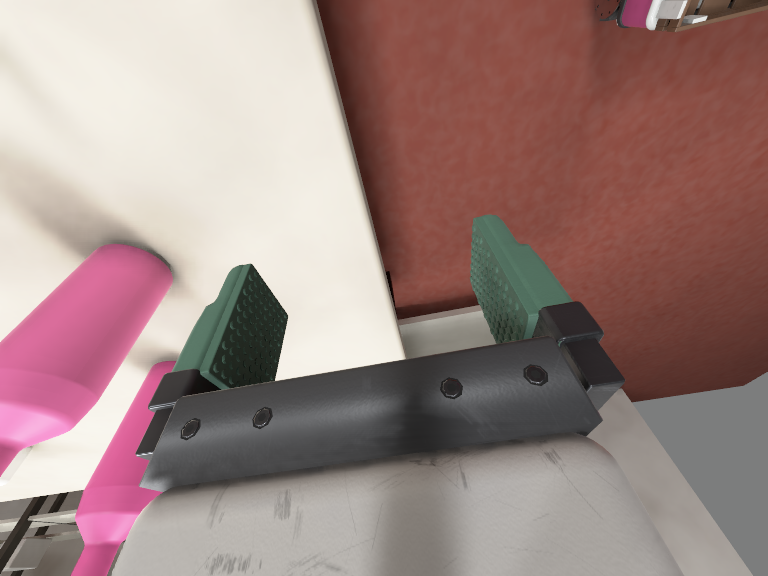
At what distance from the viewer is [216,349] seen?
0.298 feet

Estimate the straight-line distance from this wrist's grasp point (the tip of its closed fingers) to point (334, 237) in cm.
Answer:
23.0

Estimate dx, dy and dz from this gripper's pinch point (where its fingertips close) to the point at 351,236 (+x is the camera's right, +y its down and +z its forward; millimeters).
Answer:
(-33, -57, 217)

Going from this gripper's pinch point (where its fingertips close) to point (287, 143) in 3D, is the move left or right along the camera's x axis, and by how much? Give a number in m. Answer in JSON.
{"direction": "left", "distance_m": 0.085}

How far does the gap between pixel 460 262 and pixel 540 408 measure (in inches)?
57.03

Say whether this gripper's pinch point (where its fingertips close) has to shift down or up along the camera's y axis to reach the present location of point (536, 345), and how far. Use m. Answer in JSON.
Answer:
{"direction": "down", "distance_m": 0.020}

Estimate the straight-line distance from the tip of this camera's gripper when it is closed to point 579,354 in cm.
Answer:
8.7

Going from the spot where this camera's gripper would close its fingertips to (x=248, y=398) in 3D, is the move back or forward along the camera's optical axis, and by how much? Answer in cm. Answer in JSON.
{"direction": "back", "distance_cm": 6.3}

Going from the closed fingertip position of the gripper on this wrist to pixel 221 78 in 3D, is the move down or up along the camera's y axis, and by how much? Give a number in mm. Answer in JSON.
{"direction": "up", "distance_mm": 164}

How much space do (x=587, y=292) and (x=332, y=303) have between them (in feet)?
6.029

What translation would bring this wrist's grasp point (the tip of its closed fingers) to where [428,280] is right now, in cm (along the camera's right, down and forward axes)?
(24.9, -3.4, 139.1)

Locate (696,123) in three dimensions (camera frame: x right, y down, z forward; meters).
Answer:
(1.168, -0.615, 1.046)

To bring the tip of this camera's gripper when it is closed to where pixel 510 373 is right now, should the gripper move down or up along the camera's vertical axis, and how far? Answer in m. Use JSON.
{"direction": "down", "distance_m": 0.026}

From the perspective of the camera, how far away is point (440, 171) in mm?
1097

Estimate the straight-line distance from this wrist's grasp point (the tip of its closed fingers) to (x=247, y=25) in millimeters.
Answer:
224

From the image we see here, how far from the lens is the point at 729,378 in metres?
2.920

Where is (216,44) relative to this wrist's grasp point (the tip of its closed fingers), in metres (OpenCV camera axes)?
(-0.121, -0.179, 0.083)

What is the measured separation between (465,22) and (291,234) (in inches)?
35.22

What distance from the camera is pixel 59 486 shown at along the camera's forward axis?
3.315ft

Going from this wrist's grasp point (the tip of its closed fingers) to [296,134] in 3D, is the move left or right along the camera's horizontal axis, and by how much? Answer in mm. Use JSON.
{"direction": "left", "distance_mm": 75}
